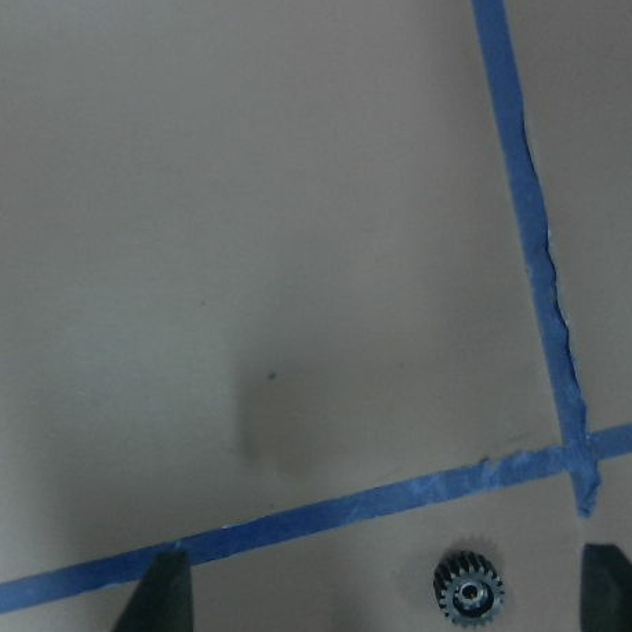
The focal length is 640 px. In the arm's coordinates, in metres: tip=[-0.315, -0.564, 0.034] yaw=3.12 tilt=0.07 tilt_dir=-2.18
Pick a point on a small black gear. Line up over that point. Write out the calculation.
Small black gear: pixel (468, 585)
Spot straight below the gripper: (364, 497)
Offset right in the picture ≈ 0.034 m
Offset up in the picture ≈ -0.030 m
Picture right, in the arm's axes = (cos(yaw), sin(yaw)) = (cos(3.12), sin(3.12)) = (-1.000, 0.022)
Picture up, in the arm's axes = (-sin(yaw), cos(yaw)) = (-0.022, -1.000)
Move = offset right · picture right + offset up · picture up = 0.034 · (-1.000, 0.022) + (-0.030) · (-0.022, -1.000) = (-0.033, 0.031) m
New position = tip + move = (-0.315, -0.564) + (-0.033, 0.031) = (-0.348, -0.533) m
Distance to move = √((-0.033)² + 0.031²) = 0.045 m
Lined up already (within 0.02 m)? 0.045 ≥ 0.02, so no
